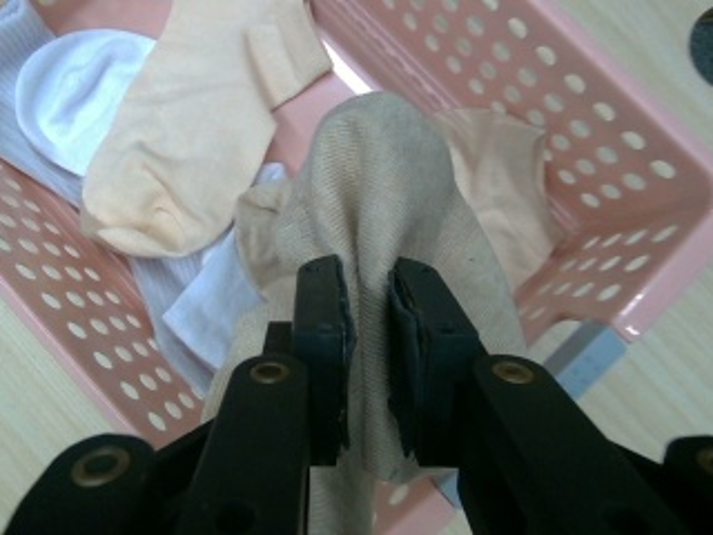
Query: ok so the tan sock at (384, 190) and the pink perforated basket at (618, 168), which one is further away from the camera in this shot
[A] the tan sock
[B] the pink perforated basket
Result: [B] the pink perforated basket
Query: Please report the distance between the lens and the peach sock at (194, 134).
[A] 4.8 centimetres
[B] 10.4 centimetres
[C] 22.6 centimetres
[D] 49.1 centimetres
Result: [C] 22.6 centimetres
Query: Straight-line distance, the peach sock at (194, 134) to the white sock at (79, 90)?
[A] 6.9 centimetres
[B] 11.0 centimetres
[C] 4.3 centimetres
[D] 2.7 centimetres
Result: [A] 6.9 centimetres
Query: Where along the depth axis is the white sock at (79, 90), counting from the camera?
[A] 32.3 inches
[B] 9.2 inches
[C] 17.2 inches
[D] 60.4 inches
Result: [B] 9.2 inches
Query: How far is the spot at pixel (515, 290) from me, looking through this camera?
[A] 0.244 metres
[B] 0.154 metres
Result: [A] 0.244 metres
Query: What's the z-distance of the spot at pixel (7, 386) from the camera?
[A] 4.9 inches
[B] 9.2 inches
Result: [B] 9.2 inches
